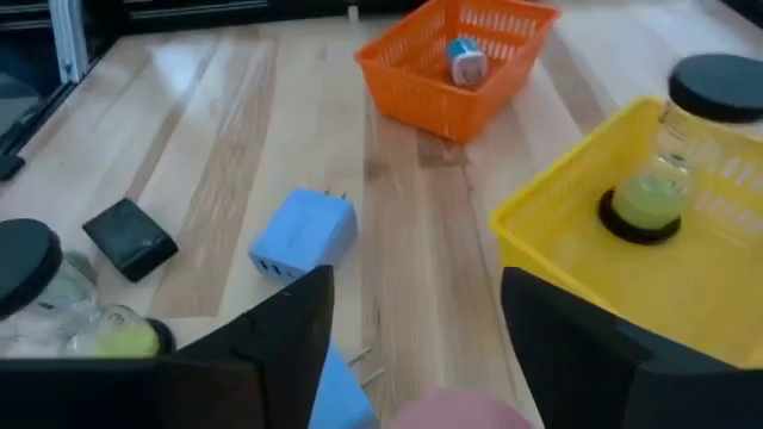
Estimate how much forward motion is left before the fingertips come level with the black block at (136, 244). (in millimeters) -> 132 mm
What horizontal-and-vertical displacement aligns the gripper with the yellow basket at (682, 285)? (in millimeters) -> right 160 mm / down 57 mm
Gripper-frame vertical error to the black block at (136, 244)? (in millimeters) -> down 49 mm
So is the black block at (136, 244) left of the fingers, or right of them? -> left
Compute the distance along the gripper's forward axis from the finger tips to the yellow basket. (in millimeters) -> 95 mm
